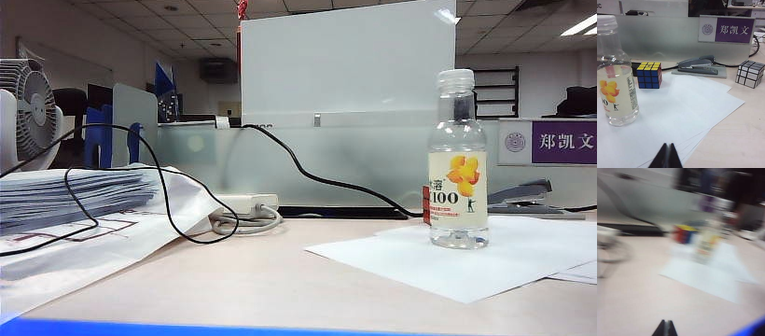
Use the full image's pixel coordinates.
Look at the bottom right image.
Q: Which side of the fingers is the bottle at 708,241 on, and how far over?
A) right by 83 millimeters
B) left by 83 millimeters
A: A
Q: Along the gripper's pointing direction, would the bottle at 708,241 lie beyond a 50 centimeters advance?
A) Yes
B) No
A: B
